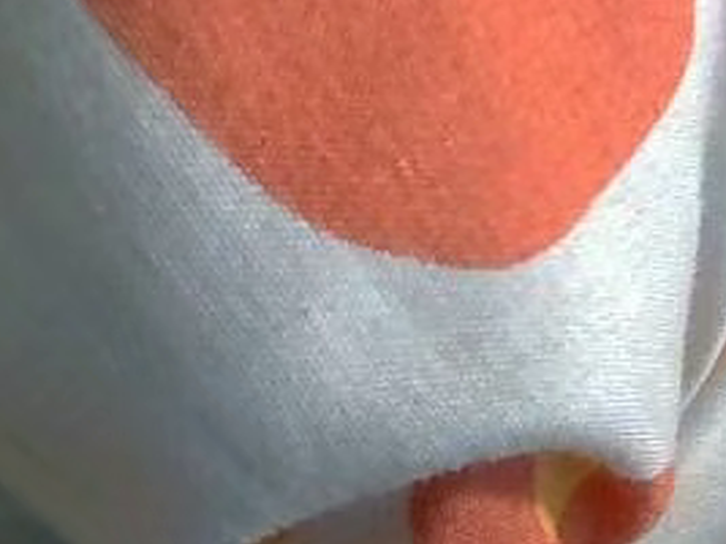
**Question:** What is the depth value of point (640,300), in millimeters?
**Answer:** 66

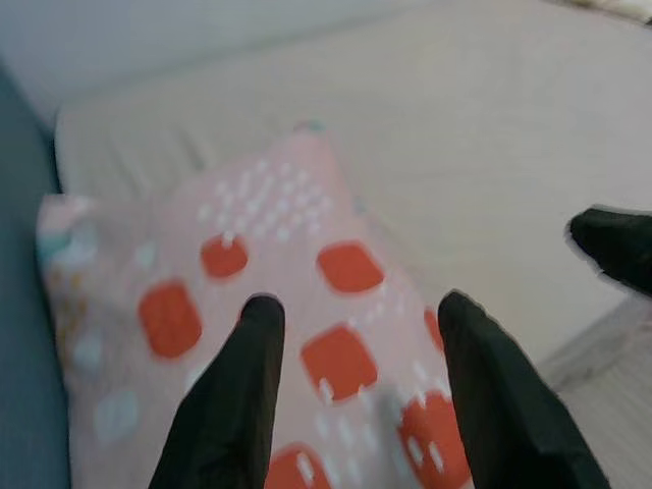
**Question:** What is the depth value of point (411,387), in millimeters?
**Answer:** 316

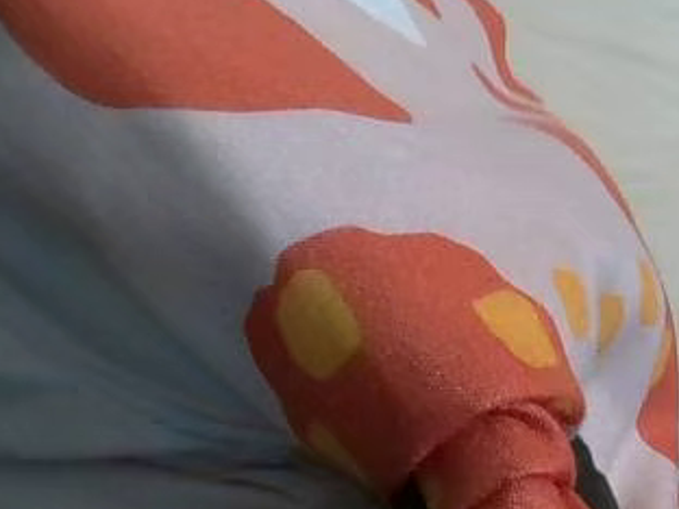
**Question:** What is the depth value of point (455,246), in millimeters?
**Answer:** 84

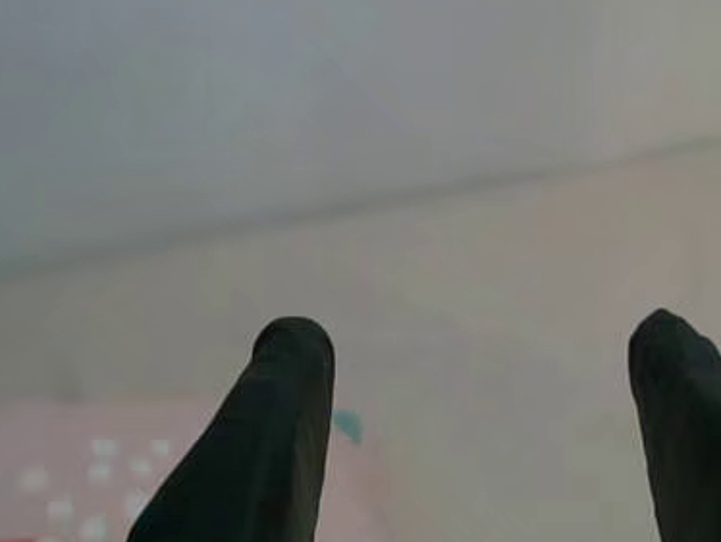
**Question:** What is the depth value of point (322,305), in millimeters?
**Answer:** 749

